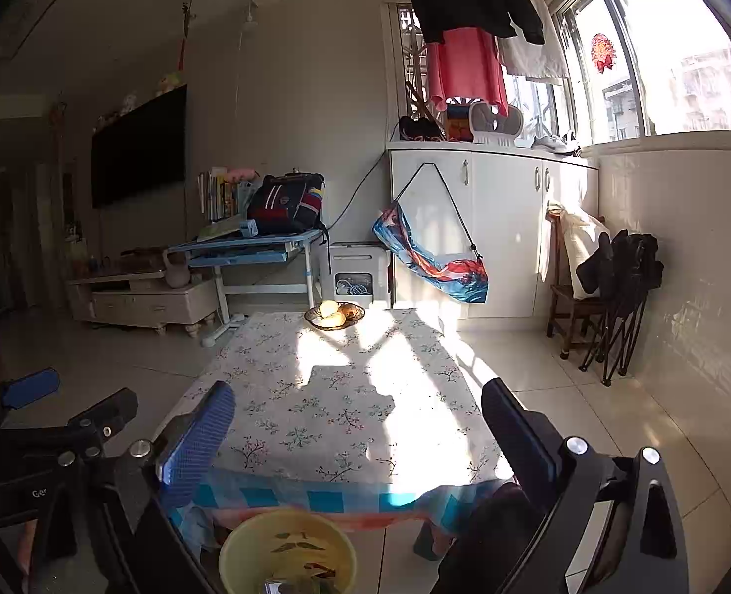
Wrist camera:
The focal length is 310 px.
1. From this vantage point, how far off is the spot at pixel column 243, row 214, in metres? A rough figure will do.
1.56 metres
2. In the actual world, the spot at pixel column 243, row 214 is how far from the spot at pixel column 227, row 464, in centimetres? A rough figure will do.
148 centimetres
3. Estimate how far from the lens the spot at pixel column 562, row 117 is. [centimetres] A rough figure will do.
144 centimetres
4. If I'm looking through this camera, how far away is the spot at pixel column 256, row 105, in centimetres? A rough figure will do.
152 centimetres
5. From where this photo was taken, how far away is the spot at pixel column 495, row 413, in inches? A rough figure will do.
4 inches
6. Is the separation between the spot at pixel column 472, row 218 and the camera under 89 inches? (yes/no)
Yes
